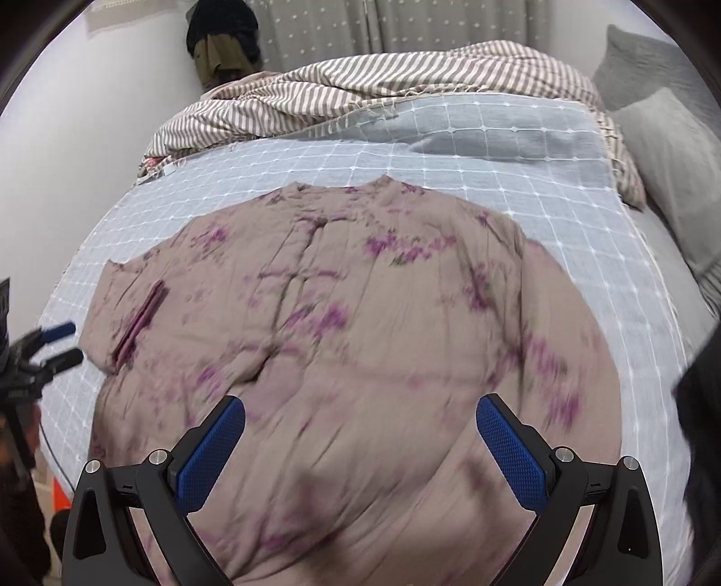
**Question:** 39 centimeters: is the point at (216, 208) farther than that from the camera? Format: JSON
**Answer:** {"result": true}

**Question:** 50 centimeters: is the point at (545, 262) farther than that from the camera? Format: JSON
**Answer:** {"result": false}

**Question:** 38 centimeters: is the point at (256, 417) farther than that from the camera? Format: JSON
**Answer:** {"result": false}

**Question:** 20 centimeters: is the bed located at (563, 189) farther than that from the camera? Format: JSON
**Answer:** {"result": true}

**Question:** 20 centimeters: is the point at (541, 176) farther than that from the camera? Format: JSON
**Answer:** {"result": true}

